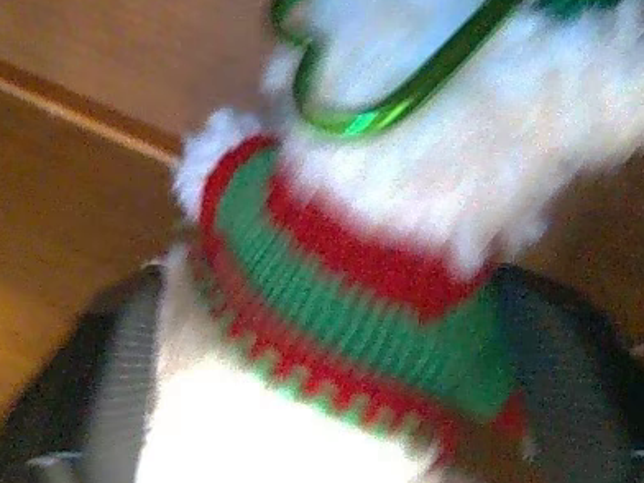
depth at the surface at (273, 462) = 11.5 centimeters
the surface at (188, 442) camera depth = 12.3 centimeters
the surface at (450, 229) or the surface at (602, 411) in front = the surface at (602, 411)
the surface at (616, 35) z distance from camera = 9.8 centimeters
